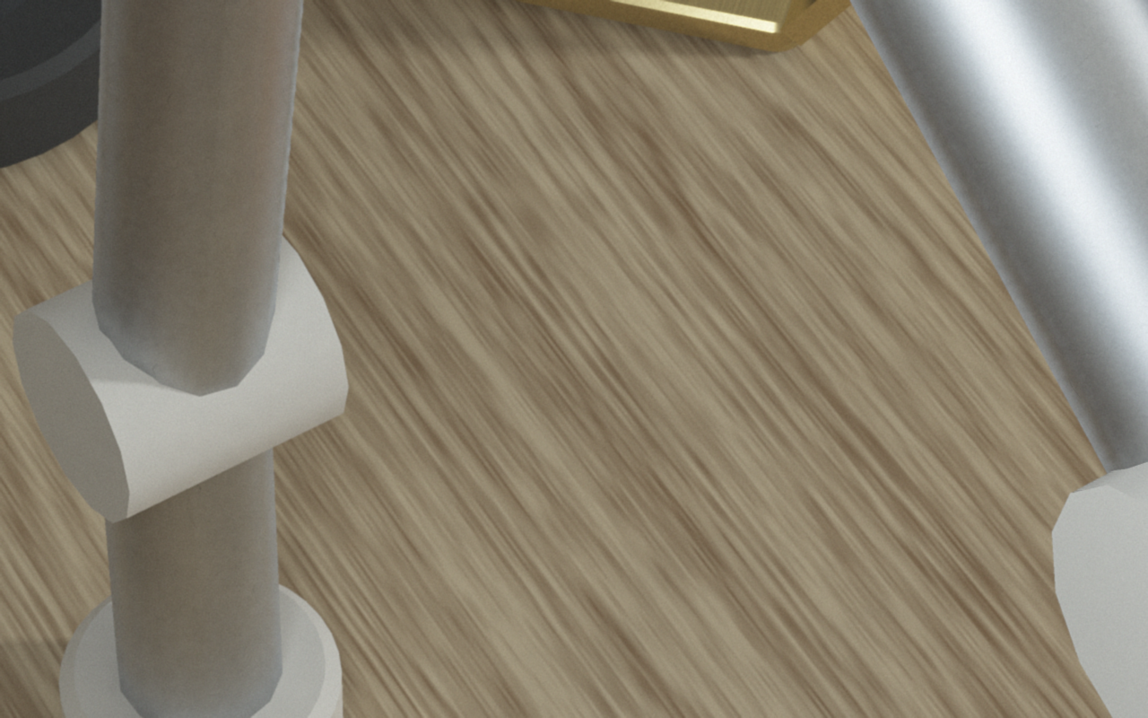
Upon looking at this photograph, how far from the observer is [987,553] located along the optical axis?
1264mm

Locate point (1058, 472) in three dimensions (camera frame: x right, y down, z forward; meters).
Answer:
(0.134, 0.031, 1.283)

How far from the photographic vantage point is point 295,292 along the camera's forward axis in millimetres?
1085

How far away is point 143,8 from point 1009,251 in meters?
0.303

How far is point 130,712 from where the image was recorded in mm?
1179

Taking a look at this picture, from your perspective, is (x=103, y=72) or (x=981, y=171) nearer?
(x=981, y=171)

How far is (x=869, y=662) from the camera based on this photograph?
1.238 metres

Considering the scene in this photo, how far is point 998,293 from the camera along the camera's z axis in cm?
132.7

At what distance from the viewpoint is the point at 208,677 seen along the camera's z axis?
1158 mm

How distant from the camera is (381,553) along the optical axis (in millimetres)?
1260

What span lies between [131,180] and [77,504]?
10.70 inches

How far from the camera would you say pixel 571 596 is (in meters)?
1.251

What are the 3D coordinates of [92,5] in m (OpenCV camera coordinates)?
(-0.139, -0.102, 1.346)

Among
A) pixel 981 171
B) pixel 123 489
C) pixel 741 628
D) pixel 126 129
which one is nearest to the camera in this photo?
pixel 981 171

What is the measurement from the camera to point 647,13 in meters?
1.388

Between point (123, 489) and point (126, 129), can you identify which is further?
point (123, 489)

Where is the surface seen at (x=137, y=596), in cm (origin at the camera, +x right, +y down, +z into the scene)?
(-10.7, 5.8, 114.0)

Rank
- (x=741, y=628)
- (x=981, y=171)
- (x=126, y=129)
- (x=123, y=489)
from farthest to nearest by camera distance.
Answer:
(x=741, y=628)
(x=123, y=489)
(x=126, y=129)
(x=981, y=171)

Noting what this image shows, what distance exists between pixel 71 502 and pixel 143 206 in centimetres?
26.6

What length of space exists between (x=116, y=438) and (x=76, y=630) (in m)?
0.146

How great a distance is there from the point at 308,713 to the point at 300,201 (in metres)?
0.213

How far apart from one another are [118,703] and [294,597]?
0.185ft
